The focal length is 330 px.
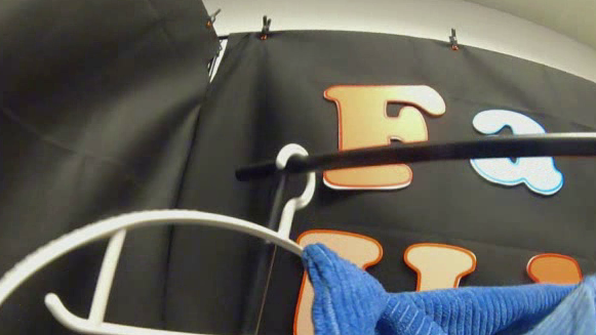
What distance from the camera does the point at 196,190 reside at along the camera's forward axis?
724 mm

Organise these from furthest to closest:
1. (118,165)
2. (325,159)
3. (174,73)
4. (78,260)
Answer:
(174,73), (118,165), (78,260), (325,159)

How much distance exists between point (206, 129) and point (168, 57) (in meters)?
0.23

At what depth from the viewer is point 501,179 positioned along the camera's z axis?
0.57 metres

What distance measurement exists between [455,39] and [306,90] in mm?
518

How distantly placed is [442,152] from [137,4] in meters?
0.67

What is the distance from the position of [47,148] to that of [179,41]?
50.1cm

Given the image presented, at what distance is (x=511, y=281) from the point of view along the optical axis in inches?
18.13

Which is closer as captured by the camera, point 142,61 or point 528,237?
point 528,237

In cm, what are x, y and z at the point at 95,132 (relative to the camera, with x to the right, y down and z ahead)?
(-34.3, -8.7, 49.2)

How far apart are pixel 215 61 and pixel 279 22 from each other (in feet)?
0.95

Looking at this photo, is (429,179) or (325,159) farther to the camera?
(429,179)

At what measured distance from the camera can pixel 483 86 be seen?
72.6 cm

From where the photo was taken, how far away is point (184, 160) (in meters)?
0.78

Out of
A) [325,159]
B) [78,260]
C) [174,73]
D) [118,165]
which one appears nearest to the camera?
[325,159]

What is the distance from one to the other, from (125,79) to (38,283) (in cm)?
44.7

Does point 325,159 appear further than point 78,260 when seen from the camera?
No

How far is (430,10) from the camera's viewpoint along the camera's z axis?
156.4 centimetres

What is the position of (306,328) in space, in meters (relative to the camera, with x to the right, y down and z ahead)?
(0.018, 0.330, 0.530)

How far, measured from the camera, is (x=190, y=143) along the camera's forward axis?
0.81m

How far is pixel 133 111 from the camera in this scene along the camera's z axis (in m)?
0.60

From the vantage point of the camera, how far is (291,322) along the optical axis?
0.55 metres

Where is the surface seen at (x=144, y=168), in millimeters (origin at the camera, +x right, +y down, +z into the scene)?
(-313, -9, 624)
